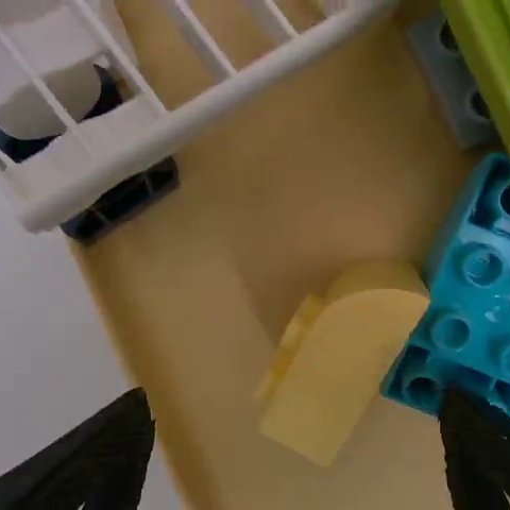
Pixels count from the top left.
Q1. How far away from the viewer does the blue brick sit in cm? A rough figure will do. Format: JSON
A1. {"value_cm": 10}

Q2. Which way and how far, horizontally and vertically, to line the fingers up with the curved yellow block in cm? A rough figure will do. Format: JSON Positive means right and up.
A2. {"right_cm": 1, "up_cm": 1}

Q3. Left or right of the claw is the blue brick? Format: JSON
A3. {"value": "right"}

